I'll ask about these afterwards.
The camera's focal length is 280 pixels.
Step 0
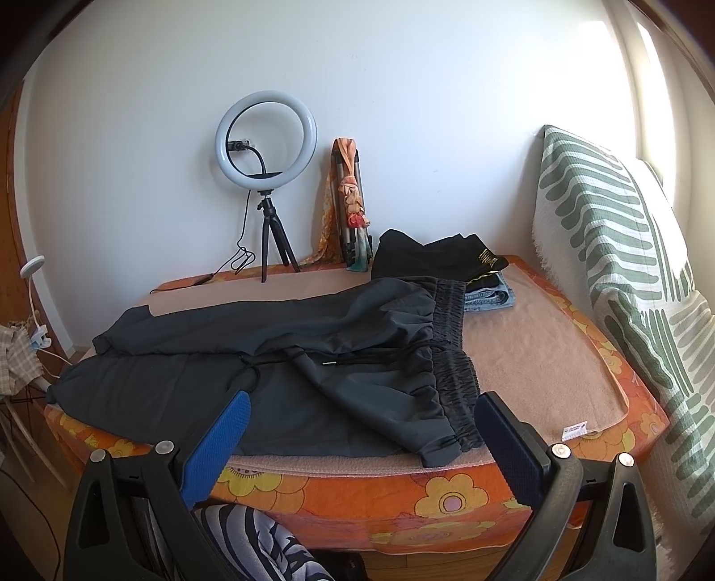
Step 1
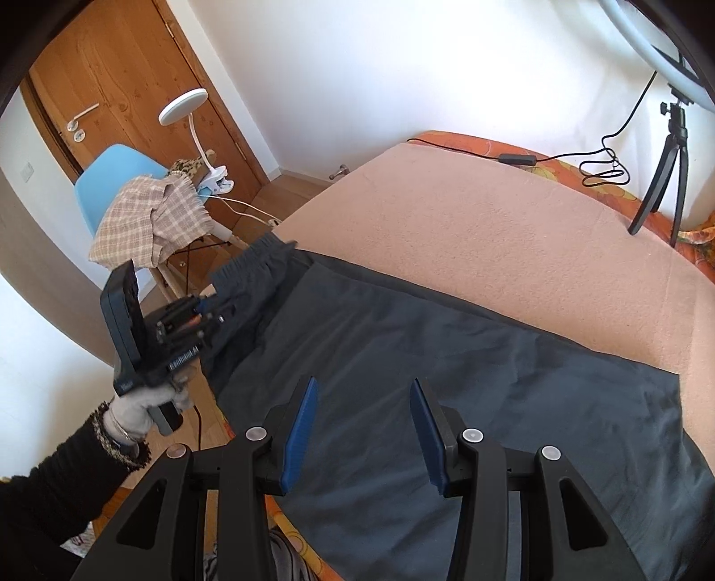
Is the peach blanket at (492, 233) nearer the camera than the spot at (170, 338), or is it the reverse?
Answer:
The spot at (170, 338)
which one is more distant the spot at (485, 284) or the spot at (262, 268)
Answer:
The spot at (262, 268)
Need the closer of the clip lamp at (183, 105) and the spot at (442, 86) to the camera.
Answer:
The clip lamp at (183, 105)
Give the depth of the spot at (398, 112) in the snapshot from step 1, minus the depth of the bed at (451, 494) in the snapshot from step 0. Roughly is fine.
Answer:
14 inches
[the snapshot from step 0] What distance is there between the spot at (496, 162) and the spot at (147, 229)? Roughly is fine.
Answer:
44 inches
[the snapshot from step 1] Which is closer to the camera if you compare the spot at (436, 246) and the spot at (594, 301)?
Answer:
The spot at (594, 301)
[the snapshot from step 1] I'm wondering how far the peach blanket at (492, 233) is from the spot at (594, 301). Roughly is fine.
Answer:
6 inches
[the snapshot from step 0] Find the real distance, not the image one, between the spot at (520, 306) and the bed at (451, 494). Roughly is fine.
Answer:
16 inches
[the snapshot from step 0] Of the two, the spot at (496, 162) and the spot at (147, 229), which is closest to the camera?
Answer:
The spot at (496, 162)
